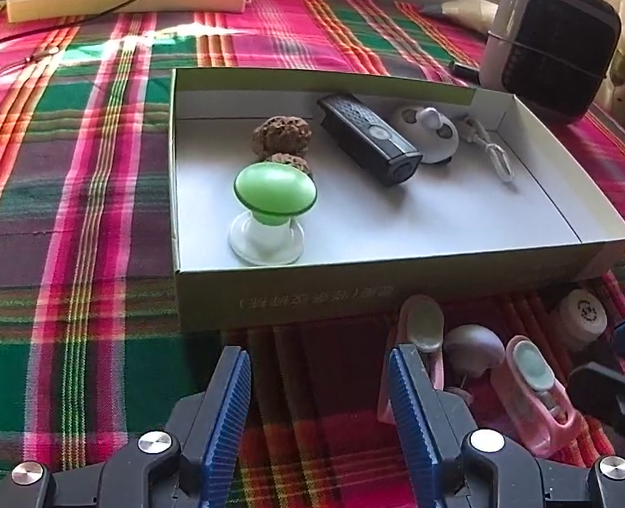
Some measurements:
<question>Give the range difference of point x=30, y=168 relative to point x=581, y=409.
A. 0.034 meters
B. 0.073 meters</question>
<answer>B</answer>
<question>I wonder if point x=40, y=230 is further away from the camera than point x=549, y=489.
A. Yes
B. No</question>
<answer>A</answer>
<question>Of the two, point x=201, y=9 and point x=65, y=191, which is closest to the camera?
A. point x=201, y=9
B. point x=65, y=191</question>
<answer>B</answer>
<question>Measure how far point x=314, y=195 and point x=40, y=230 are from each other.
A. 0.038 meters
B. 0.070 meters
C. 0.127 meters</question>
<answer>C</answer>
